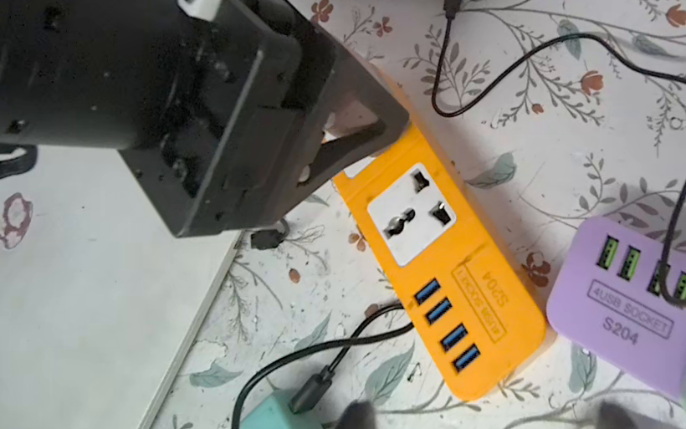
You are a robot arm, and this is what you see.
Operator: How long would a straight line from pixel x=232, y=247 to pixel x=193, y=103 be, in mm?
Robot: 169 mm
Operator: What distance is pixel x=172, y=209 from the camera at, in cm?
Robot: 18.4 cm
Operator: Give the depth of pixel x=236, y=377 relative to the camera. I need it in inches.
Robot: 13.1 in
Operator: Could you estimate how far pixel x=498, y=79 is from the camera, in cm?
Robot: 27.9 cm
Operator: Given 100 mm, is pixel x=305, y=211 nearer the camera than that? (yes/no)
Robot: no
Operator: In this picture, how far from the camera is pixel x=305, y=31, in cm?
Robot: 18.2 cm
